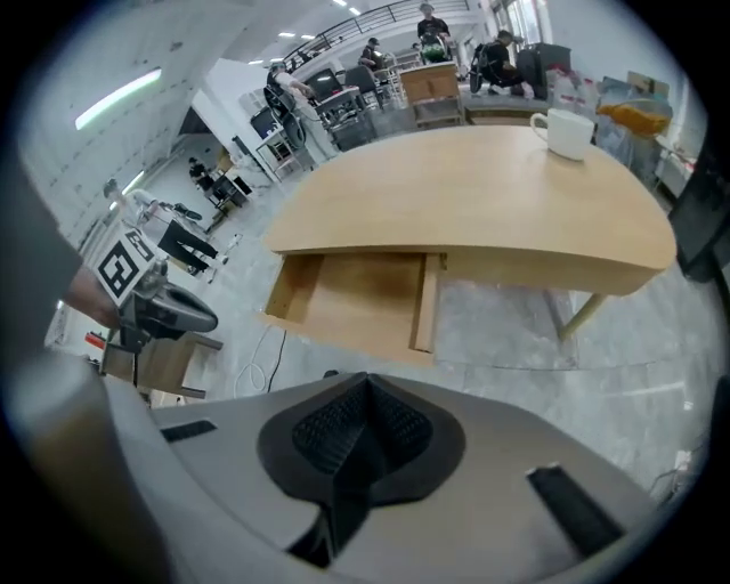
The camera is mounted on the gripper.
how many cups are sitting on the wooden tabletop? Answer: there is one cup on it.
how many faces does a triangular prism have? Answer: five faces
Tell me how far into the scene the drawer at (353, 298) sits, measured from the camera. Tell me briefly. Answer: That's 34.6 cm.
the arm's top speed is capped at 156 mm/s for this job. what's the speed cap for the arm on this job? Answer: 156 mm/s
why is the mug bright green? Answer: it's not green, it's white.
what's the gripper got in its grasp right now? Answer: it isn't holding anything.
